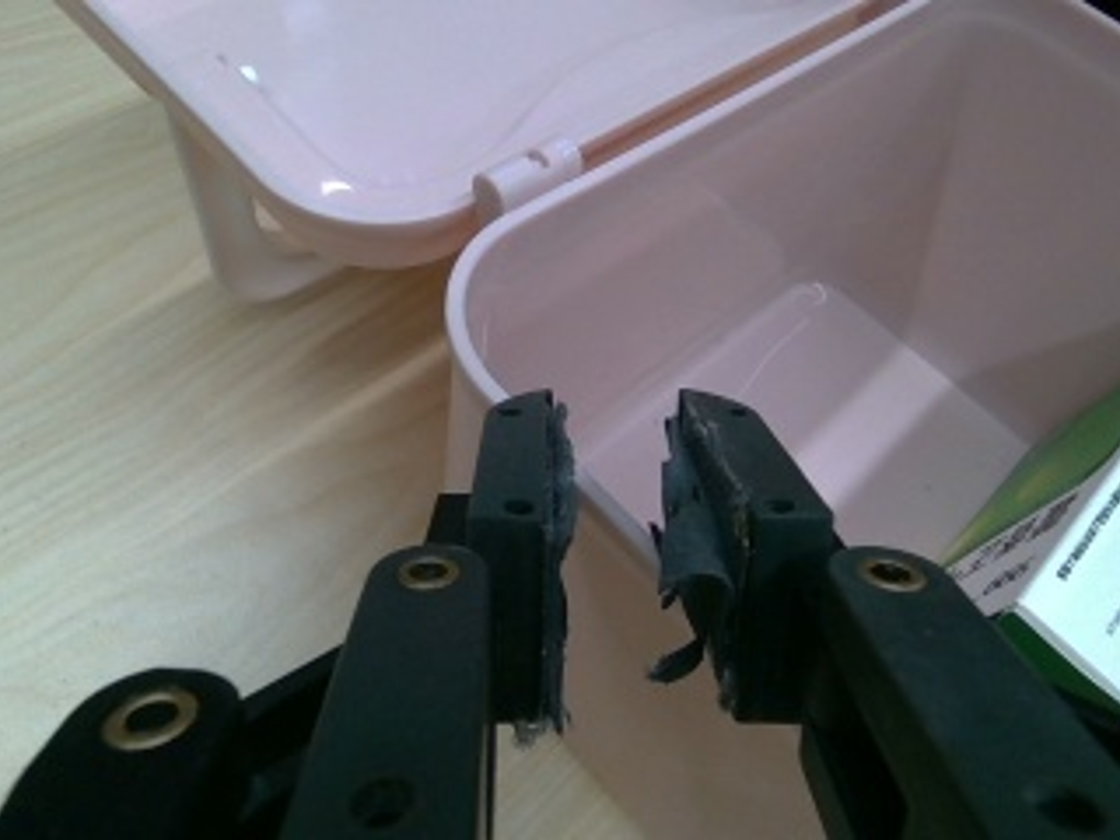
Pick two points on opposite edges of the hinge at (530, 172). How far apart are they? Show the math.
Actual span ~ 2.1 cm
Opposite edges: (476, 202), (578, 147)
Apparent span = sqrt((578 - 476)**2 + (202 - 147)**2) = 116 px
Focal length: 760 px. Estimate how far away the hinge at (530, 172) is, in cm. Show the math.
Distance = focal length * actual span / apparent span = 760 * 2.1 / 116 = 13.8 cm
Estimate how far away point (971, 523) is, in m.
0.263
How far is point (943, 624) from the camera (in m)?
0.064
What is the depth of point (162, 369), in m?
0.246
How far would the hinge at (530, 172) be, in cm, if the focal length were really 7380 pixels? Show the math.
Distance = focal length * actual span / apparent span = 7380 * 2.1 / 116 = 133.6 cm
